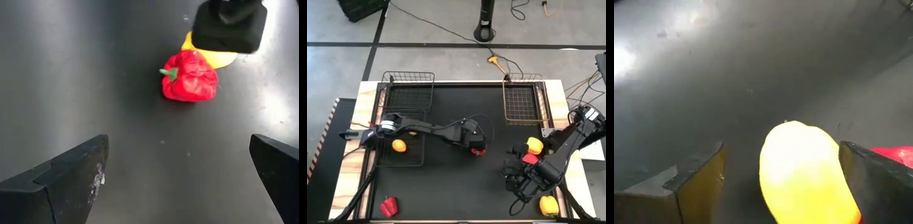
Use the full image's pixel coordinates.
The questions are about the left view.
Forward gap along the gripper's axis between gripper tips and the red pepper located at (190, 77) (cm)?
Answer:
16.6
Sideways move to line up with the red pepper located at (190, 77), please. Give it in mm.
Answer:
right 19
